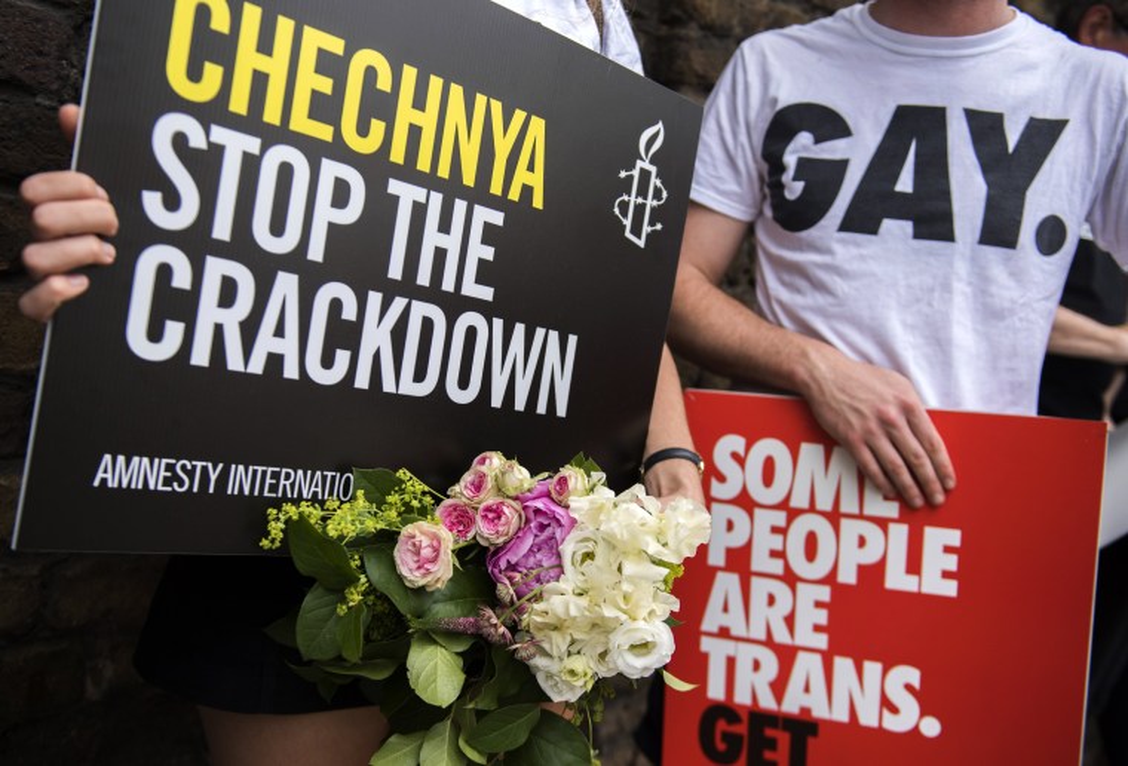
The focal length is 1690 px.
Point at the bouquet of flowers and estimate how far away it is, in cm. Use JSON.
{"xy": [486, 603], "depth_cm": 128.0}
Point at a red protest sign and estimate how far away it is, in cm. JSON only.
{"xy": [886, 596], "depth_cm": 162.2}
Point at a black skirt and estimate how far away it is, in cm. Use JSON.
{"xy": [229, 639], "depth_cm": 130.8}
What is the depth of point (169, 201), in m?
1.185
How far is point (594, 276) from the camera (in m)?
1.420
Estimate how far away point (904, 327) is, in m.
1.654
